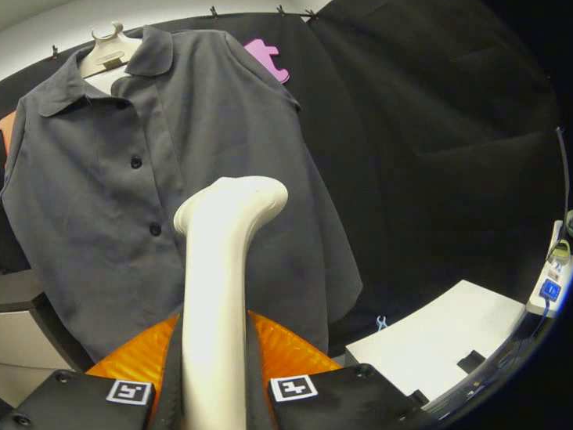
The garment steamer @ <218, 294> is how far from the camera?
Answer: It's about 111 mm away.
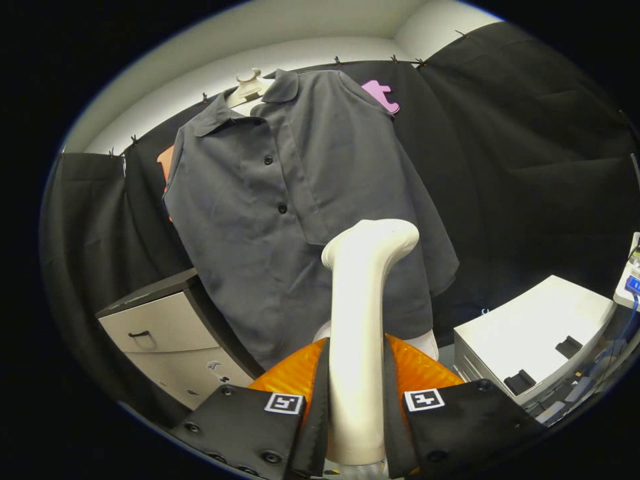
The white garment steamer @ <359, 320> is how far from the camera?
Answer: It's about 110 mm away.
